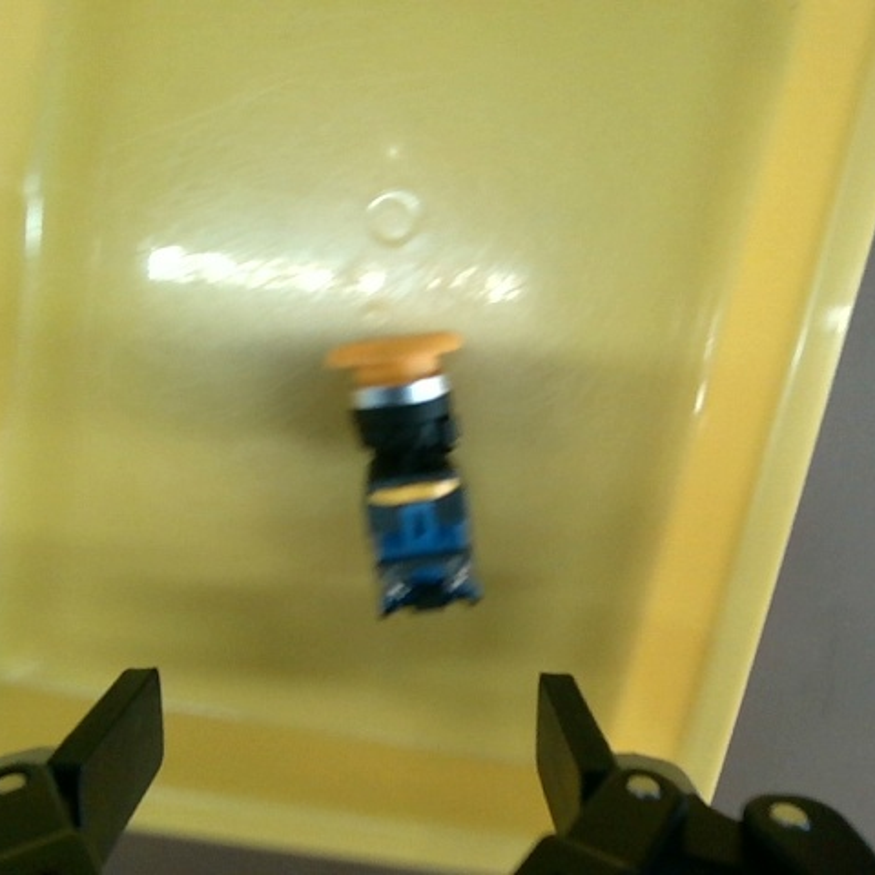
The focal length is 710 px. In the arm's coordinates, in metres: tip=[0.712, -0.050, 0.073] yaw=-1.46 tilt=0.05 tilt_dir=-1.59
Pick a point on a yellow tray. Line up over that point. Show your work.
Yellow tray: pixel (152, 201)
Where the gripper would land: (357, 594)
Offset right in the image ≈ -0.059 m
Offset up in the image ≈ 0.126 m
Image right, in the arm's axes = (cos(yaw), sin(yaw)) = (cos(-1.46), sin(-1.46)) = (0.111, -0.994)
Image up, in the arm's axes = (-sin(yaw), cos(yaw)) = (0.994, 0.111)
Move = offset right × image right + offset up × image up = -0.059 × (0.111, -0.994) + 0.126 × (0.994, 0.111) = (0.119, 0.073) m
Target = tip + move = (0.712, -0.050) + (0.119, 0.073) = (0.831, 0.023) m
Distance to move = √(0.119² + 0.073²) = 0.140 m
Lined up to begin with (within 0.02 m)? 0.140 ≥ 0.02, so no
